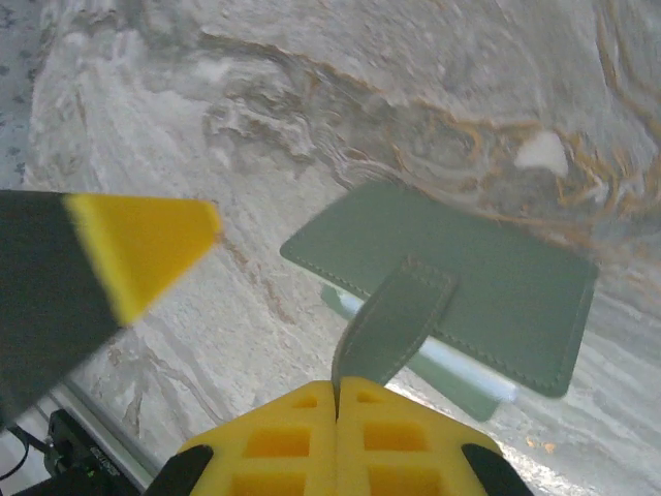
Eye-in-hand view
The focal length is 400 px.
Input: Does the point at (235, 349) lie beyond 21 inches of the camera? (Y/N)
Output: N
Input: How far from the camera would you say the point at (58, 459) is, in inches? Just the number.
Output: 16.1
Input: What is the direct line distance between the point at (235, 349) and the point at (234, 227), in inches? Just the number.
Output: 3.3
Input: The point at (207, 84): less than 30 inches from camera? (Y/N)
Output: Y
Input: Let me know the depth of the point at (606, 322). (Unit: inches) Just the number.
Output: 6.4
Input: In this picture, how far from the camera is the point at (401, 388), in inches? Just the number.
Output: 8.3
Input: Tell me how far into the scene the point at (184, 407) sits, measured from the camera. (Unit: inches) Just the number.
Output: 12.2
